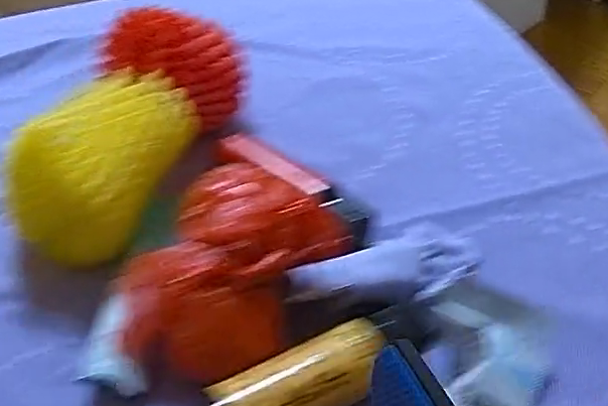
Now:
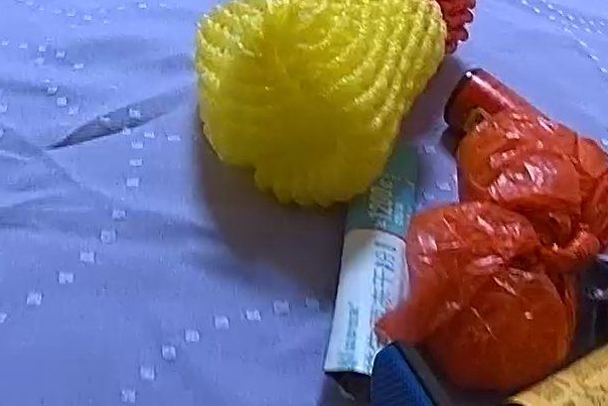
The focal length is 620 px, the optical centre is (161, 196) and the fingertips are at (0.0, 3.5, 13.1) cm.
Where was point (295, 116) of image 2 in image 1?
[53, 205]
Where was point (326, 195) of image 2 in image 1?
[91, 257]
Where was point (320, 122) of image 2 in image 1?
[66, 206]
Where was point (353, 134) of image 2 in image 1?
[87, 211]
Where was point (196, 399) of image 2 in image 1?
out of view
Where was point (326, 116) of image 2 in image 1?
[68, 201]
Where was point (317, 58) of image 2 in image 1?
[53, 163]
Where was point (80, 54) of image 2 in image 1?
out of view
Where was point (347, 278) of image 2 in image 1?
[103, 315]
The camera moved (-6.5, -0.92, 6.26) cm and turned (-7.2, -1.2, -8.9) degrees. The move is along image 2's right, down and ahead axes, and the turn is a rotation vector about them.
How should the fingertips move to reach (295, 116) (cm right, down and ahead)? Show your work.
Same point in image 1: (53, 205)
Lens distortion: small
Corrected for the turn = (53, 205) rotated by (7.2, 1.2, 8.9) degrees = (71, 111)
Parallax in x = 71 − 295 = -224 px
Pixels from centre = 71 − 161 = -90 px
Depth = (focal length × move right − pixels from centre × move ahead) ÷ parallax = (620 × (-6.5) − (-90) × 6.26) ÷ (-224) = (-4030 − (-563.4)) ÷ (-224) = -3466.6 ÷ (-224) = 15.5 cm
Right of the camera = (x − centre x) × depth ÷ focal length = (295 − 161) × 15.5 ÷ 620 = 3.4 cm
Down from the camera = (y − centre y) × depth ÷ focal length = (116 − 196) × 15.5 ÷ 620 = -2.0 cm
Offset = (right, down, depth) − fingertips = (3.4, -2.0, 15.5) − (0.0, 3.5, 13.1) = (3.4, -5.5, 2.4) cm
If I closed now, would that point be between the fingertips? no
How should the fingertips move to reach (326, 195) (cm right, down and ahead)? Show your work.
Same point in image 1: (91, 257)
Lens distortion: small
Corrected for the turn = (91, 257) rotated by (7.2, 1.2, 8.9) degrees = (102, 169)
Parallax in x = 102 − 326 = -224 px
Pixels from centre = 102 − 161 = -59 px
Depth = (focal length × move right − pixels from centre × move ahead) ÷ parallax = (620 × (-6.5) − (-59) × 6.26) ÷ (-224) = (-4030 − (-369.34)) ÷ (-224) = -3660.66 ÷ (-224) = 16.3 cm
Right of the camera ≈ 4.5 cm
Down from the camera ≈ 0.0 cm
Offset = (right, down, depth) − fingertips = (4.5, 0.0, 16.3) − (0.0, 3.5, 13.1) = (4.5, -3.5, 3.2) cm
If I closed now, would that point be between the fingertips? no
